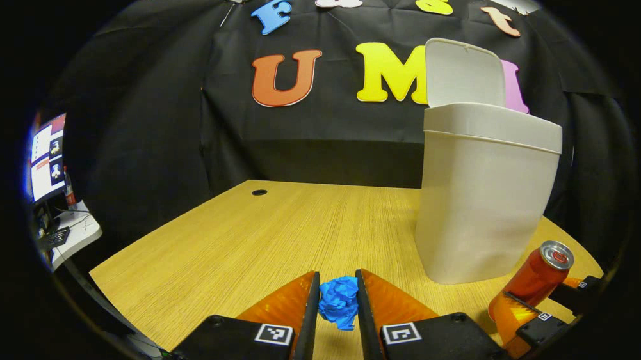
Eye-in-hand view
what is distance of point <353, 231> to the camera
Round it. About 0.43 m.
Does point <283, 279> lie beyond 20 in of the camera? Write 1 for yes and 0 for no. 0
